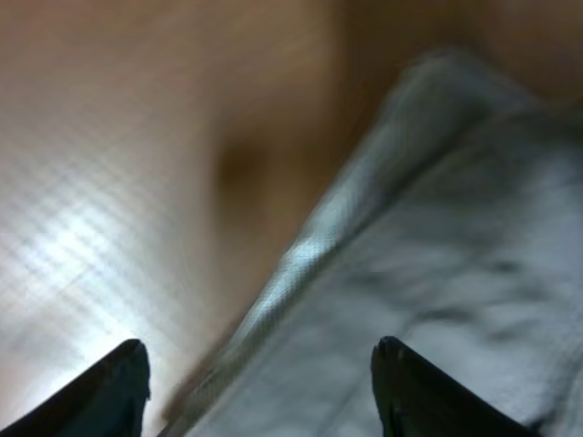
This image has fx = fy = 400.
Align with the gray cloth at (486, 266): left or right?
right

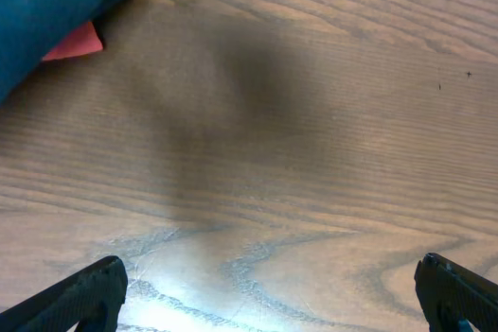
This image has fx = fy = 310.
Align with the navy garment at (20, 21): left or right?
left

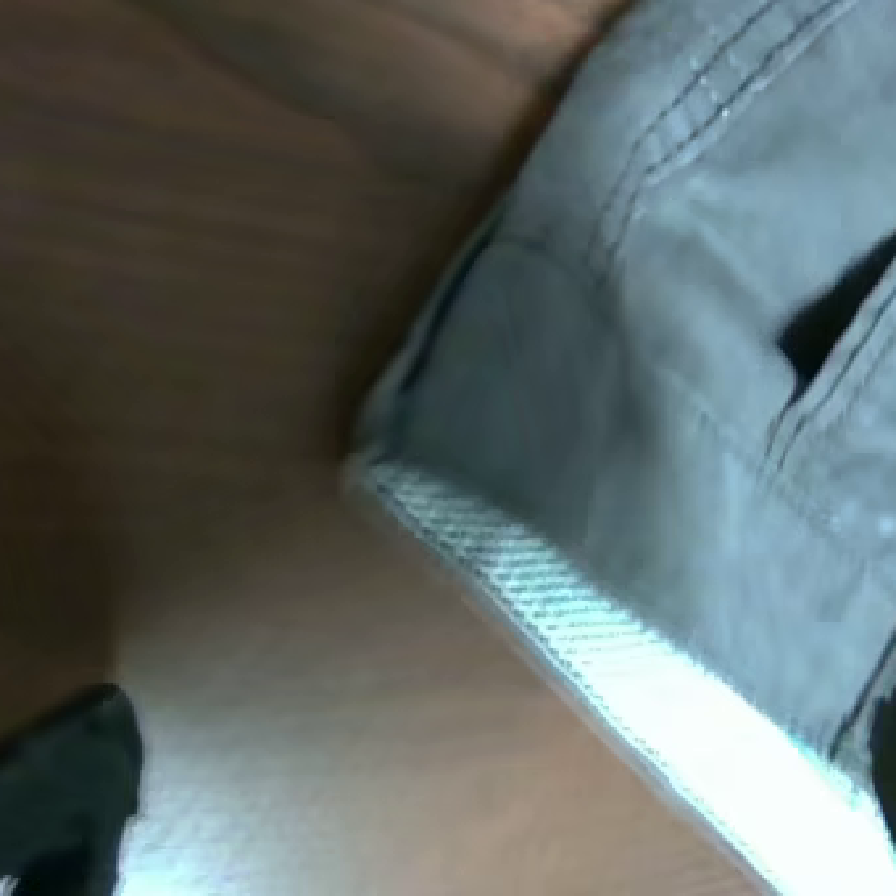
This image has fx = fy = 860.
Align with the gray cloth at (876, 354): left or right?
right

